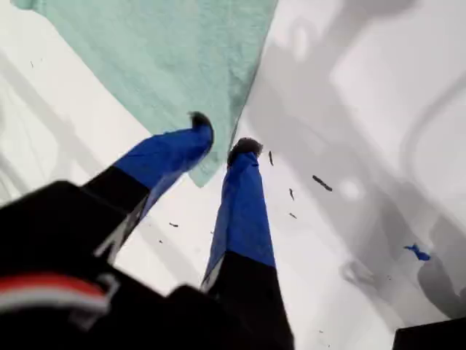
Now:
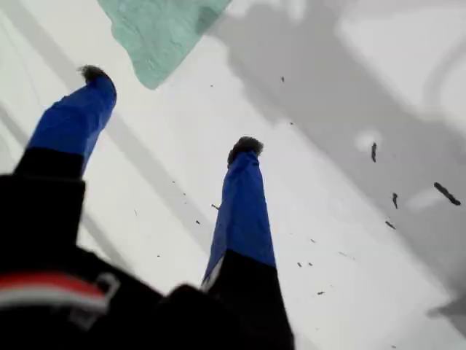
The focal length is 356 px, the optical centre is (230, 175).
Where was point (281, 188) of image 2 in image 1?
[214, 188]
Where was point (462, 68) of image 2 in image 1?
[314, 73]
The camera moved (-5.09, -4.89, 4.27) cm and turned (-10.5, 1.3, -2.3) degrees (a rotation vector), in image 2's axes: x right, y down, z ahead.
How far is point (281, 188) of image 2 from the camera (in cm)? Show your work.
Same point in image 1: (214, 188)
Lens distortion: small
Corrected for the turn = (214, 188) rotated by (10.5, -1.3, 2.3) degrees = (206, 122)
Shift in x = 206 − 281 = -75 px
Pixels from centre = 206 − 230 = -24 px
Depth = (focal length × move right − pixels from centre × move ahead) ÷ shift = (356 × (-5.09) − (-24) × 4.27) ÷ (-75) = (-1812.04 − (-102.48)) ÷ (-75) = -1709.56 ÷ (-75) = 22.8 cm
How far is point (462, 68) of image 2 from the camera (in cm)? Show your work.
Same point in image 1: (314, 73)
Lens distortion: small
Corrected for the turn = (314, 73) rotated by (10.5, -1.3, 2.3) degrees = (317, 2)
Shift in x = 317 − 462 = -145 px
Pixels from centre = 317 − 230 = 87 px
Depth = (focal length × move right − pixels from centre × move ahead) ÷ shift = (356 × (-5.09) − 87 × 4.27) ÷ (-145) = (-1812.04 − 371.49) ÷ (-145) = -2183.53 ÷ (-145) = 15.1 cm
